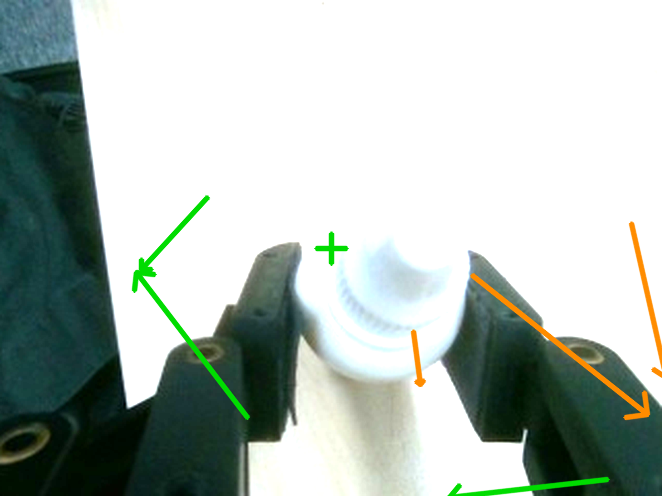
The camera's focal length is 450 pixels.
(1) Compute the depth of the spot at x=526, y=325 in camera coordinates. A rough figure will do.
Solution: Approximately 73 mm.
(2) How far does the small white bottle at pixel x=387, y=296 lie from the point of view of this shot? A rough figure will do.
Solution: Approximately 73 mm.
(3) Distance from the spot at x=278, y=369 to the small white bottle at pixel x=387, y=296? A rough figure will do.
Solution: Approximately 22 mm.
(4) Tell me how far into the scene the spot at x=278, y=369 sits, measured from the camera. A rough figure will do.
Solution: Approximately 74 mm.
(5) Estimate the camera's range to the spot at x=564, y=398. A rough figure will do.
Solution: Approximately 62 mm.
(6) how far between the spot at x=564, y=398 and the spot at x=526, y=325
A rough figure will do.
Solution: Approximately 14 mm.
